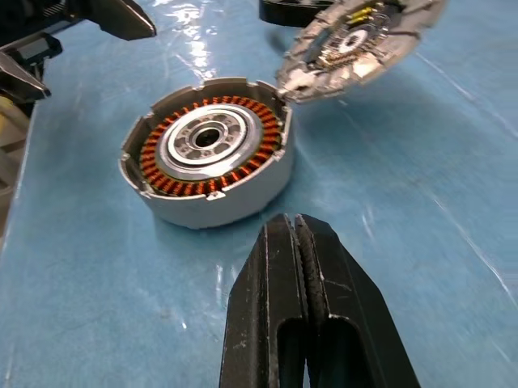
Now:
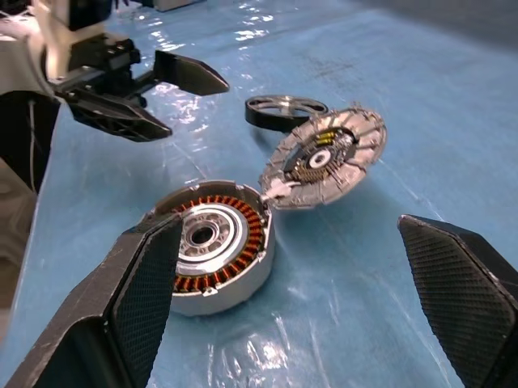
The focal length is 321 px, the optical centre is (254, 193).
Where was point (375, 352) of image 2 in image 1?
[419, 268]
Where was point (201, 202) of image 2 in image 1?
[206, 104]
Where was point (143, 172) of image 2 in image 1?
[143, 86]
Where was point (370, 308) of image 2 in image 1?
[412, 219]
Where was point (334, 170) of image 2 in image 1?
[373, 47]
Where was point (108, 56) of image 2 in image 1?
out of view
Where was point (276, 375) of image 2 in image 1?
hidden
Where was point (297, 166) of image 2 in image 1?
[322, 55]
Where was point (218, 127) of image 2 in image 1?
[227, 35]
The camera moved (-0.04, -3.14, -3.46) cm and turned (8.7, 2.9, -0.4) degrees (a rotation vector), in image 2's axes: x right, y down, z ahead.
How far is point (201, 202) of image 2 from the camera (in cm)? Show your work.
Same point in image 1: (206, 104)
Lens distortion: small
With the camera's turn undone = (206, 104) rotated by (-8.7, -2.9, 0.4) degrees = (191, 154)
Parallax in y = 154 − 202 = -48 px
Pixels from centre = 154 − 193 = -39 px
Depth = (focal length × move down − pixels from centre × move ahead) / parallax = (321 × (-3.14) − (-39) × (-3.46)) / (-48) = (-1007.94 − 134.94) / (-48) = -1142.88 / (-48) = 23.8 cm
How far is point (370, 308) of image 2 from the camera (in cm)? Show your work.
Same point in image 1: (412, 219)
Lens distortion: small
With the camera's turn undone = (412, 219) rotated by (-8.7, -2.9, 0.4) degrees = (395, 269)
Parallax in y = 269 − 308 = -39 px
Pixels from centre = 269 − 193 = 76 px
Depth = (focal length × move down − pixels from centre × move ahead) / parallax = (321 × (-3.14) − 76 × (-3.46)) / (-39) = (-1007.94 − (-262.96)) / (-39) = -744.98 / (-39) = 19.1 cm
